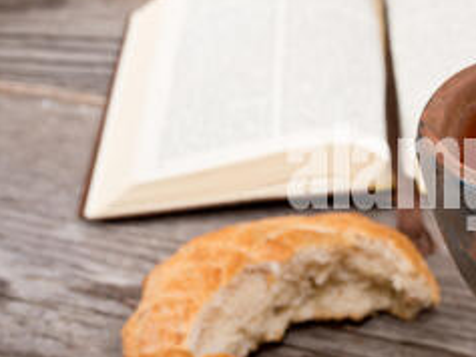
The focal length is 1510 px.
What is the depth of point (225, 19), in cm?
76.5
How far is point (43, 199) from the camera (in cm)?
66.8
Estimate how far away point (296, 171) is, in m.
0.643
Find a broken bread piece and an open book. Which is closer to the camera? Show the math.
Broken bread piece: pixel (276, 281), depth ≈ 55.8 cm
Open book: pixel (316, 73), depth ≈ 69.5 cm
Depths: 55.8 < 69.5
Closer to the camera: broken bread piece
